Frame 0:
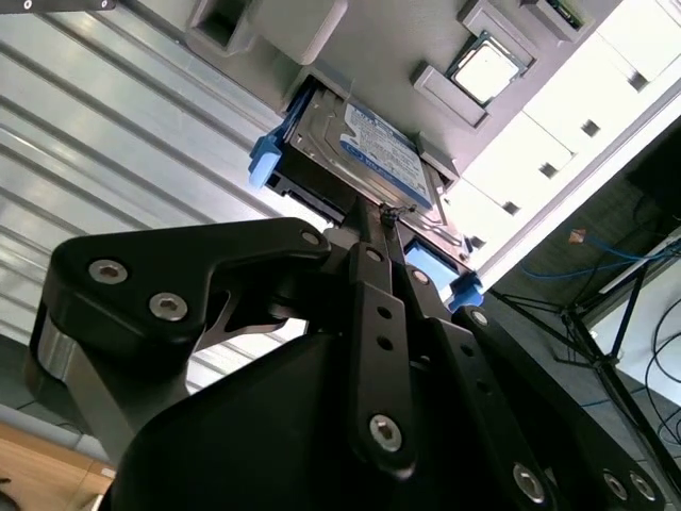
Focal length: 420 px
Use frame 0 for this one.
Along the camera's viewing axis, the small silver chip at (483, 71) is 0.28 metres out.
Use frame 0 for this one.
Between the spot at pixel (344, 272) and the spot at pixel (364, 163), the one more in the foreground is the spot at pixel (344, 272).
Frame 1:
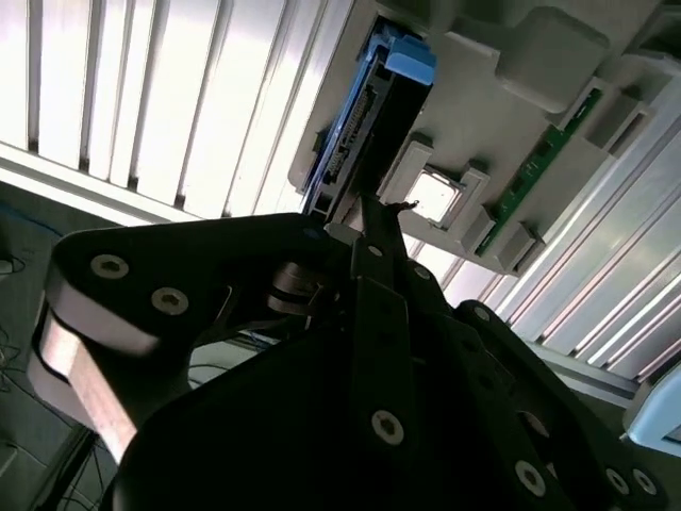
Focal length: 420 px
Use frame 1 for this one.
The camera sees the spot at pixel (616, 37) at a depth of 0.26 metres.
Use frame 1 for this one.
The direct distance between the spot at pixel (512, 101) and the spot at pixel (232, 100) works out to 0.20 metres.
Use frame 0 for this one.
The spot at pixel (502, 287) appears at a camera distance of 1.37 metres.
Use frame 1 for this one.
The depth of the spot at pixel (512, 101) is 0.29 metres.
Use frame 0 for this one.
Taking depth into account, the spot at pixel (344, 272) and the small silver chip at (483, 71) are 0.23 metres apart.
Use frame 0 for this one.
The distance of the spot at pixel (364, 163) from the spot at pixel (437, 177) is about 0.09 metres.
